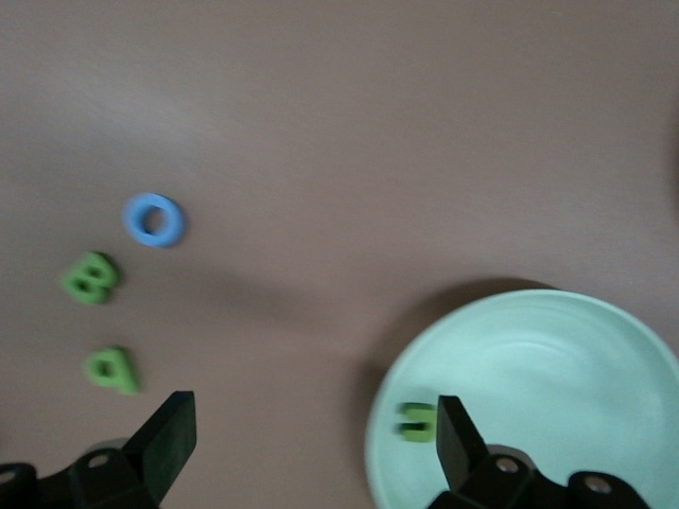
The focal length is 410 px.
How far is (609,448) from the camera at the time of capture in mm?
267

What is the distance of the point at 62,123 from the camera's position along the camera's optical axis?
0.249 meters

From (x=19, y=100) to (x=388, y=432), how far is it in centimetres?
30.6

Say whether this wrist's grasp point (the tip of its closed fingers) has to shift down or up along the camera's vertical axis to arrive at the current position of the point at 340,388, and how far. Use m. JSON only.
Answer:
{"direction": "down", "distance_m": 0.022}

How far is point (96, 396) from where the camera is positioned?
267mm

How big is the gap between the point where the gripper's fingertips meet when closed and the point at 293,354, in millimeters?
104

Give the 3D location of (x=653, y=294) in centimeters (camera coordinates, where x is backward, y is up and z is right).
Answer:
(-26.6, -2.3, 20.3)

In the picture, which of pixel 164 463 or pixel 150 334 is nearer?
pixel 164 463

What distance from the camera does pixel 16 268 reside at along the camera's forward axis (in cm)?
25.7

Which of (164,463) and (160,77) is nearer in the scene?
(164,463)

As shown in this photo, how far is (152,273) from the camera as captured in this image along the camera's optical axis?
25.9 cm

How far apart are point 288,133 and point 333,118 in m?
0.029

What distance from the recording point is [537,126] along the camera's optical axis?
25.4 cm

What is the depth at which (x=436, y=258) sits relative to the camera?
0.261 m

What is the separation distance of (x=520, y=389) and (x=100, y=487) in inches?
9.65

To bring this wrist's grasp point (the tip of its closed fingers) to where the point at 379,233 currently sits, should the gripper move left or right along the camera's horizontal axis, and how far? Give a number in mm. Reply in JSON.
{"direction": "right", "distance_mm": 33}

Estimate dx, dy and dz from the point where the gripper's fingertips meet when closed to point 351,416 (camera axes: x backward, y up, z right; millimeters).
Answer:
(-106, -41, 16)

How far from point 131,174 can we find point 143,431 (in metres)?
0.183

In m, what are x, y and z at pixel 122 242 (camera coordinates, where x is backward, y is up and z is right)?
(-0.257, 0.011, -0.138)

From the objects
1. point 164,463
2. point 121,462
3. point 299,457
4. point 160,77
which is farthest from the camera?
point 299,457

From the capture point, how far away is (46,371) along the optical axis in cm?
26.4

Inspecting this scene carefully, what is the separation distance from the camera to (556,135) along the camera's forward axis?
25.4 cm

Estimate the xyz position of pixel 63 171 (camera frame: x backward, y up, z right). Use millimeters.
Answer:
(-252, 54, -173)

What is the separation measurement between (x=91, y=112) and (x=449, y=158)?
22.1cm

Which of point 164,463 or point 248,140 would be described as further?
point 248,140

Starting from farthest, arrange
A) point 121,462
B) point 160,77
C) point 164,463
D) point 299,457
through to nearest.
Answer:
point 299,457 → point 160,77 → point 164,463 → point 121,462

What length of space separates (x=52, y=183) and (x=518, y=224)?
292mm
